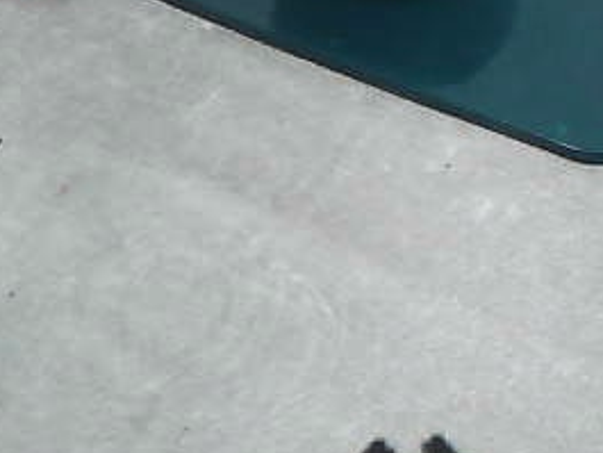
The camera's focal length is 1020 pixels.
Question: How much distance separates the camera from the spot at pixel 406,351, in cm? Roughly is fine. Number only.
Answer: 38

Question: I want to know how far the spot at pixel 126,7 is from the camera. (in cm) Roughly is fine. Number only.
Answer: 49

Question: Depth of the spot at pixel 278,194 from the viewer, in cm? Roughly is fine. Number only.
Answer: 42

